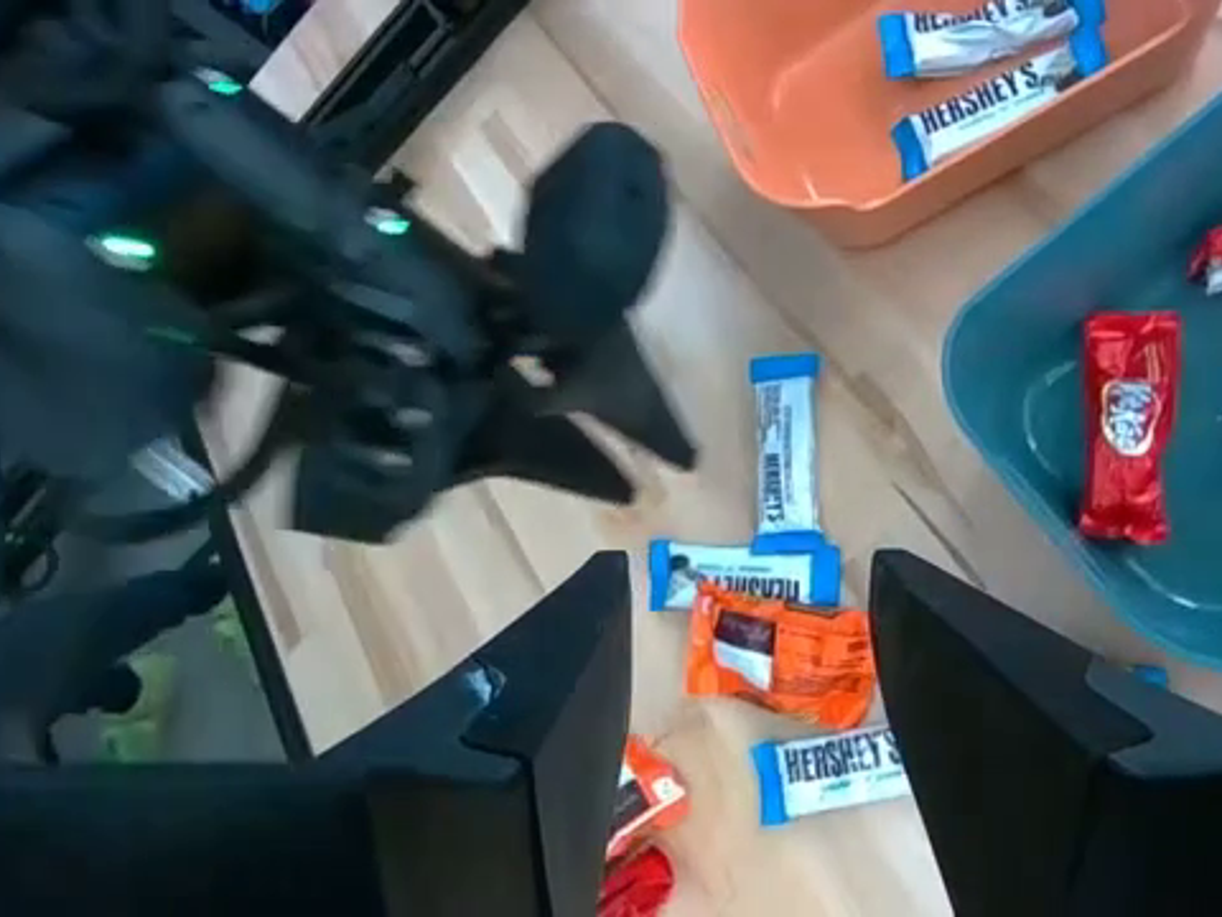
For the red candy seen at [1131, 342] versus the orange bin seen at [808, 105], the deeper object is the orange bin.
Physically, the red candy seen at [1131, 342] is about 9 cm in length.
A string stretched from the red candy seen at [1131, 342] to the orange bin seen at [808, 105] would measure 20 cm.
